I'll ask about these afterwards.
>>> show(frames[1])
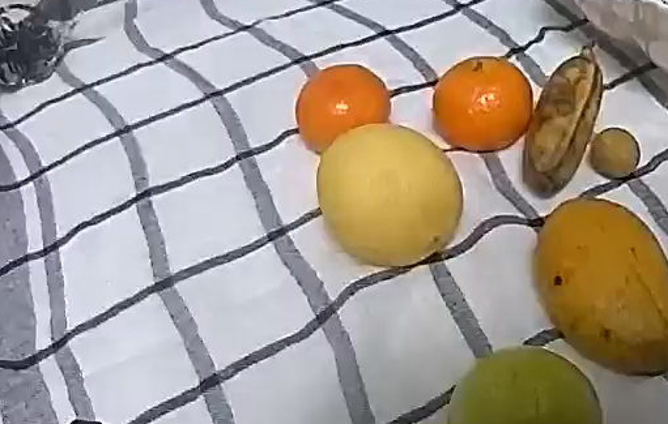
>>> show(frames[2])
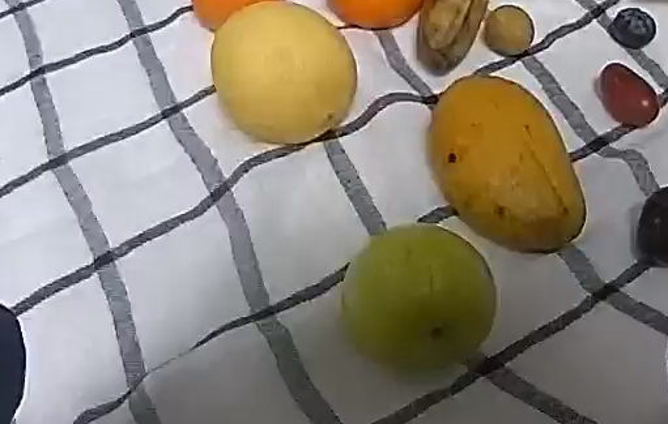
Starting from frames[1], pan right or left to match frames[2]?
right
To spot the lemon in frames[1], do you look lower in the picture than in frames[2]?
yes
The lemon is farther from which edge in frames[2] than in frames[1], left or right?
right
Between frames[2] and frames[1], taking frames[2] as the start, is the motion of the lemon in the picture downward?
yes
